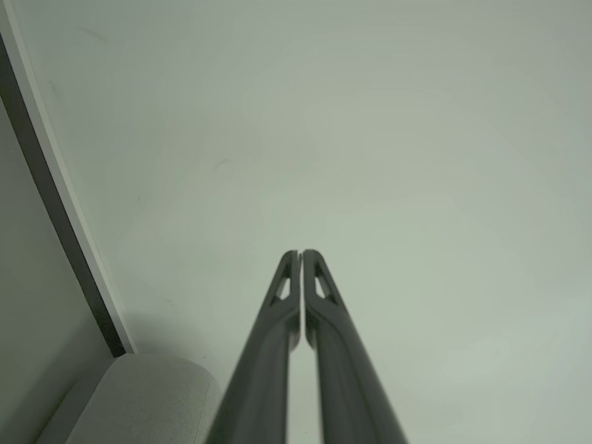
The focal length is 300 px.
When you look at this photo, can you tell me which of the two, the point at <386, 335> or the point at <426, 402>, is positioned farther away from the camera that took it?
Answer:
point at <426, 402>
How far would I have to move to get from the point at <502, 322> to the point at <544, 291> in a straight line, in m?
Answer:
0.123
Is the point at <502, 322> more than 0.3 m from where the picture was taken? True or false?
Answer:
True.
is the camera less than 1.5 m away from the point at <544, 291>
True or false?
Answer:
True.
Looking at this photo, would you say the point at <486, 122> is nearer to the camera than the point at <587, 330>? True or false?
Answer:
True.
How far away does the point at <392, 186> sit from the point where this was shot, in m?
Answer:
0.586
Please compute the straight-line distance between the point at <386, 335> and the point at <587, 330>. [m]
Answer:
0.524
